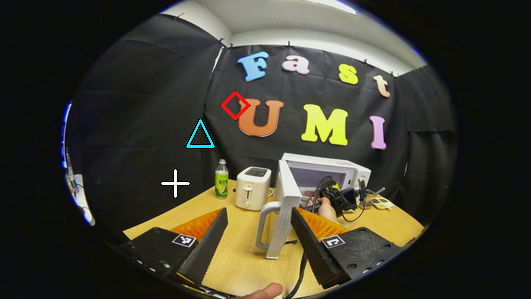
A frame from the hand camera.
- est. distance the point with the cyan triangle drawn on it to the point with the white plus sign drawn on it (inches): 16.9
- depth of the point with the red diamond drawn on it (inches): 33.8
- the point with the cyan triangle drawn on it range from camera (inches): 33.1
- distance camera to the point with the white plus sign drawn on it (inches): 27.9
